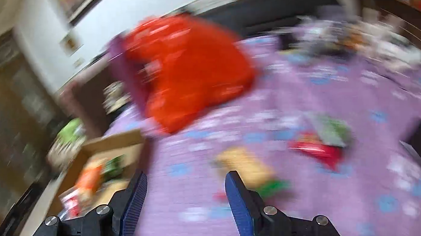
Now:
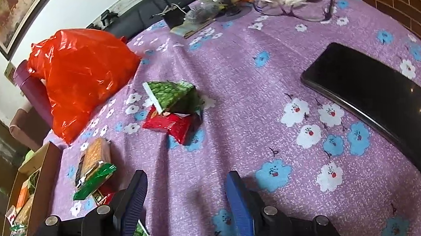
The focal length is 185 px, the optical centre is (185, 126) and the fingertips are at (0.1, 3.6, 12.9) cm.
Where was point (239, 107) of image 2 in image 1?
[372, 152]
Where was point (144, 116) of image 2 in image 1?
[288, 137]
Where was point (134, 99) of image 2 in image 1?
[271, 116]
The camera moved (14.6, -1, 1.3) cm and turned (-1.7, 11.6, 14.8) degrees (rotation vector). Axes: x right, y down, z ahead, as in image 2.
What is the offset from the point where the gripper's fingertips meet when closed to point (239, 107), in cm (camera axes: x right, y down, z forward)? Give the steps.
Match in image 1: (372, 152)
Lens distortion: too large to triangulate
Estimated depth ~ 16.7 cm
Right of the camera ~ 5.1 cm
Down from the camera ~ -1.8 cm
From the fingertips = (right, down, depth) - fingertips = (5.1, -1.8, 16.7) - (0.1, 3.6, 12.9) = (5.0, -5.4, 3.8) cm
If I closed now, would that point be between the fingertips? no
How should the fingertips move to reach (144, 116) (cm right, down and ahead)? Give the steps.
Match in image 1: (288, 137)
Lens distortion: too large to triangulate
Estimated depth ~ 24.1 cm
Right of the camera = (x - centre x) * depth / focal length = (144 - 185) * 24.1 / 185 = -5.3 cm
Down from the camera = (y - centre y) * depth / focal length = (116 - 126) * 24.1 / 185 = -1.3 cm
From the fingertips = (right, down, depth) - fingertips = (-5.3, -1.3, 24.1) - (0.1, 3.6, 12.9) = (-5.4, -4.9, 11.2) cm
If I closed now, would that point be between the fingertips? no
